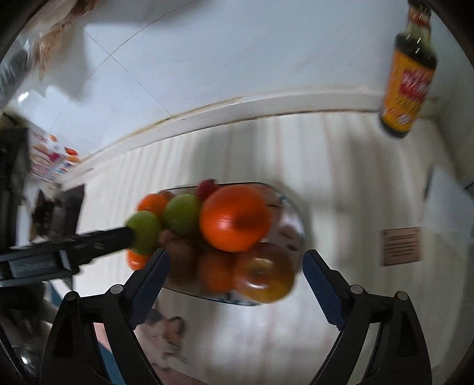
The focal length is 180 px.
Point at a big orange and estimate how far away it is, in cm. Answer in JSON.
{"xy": [234, 218], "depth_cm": 17.7}
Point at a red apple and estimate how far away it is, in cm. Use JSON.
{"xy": [264, 277], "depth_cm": 14.9}
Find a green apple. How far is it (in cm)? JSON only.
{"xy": [144, 232], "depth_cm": 20.2}
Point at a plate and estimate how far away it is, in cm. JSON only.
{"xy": [292, 207], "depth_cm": 21.0}
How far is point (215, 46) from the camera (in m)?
0.18
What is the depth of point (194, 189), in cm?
26.9
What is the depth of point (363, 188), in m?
0.21
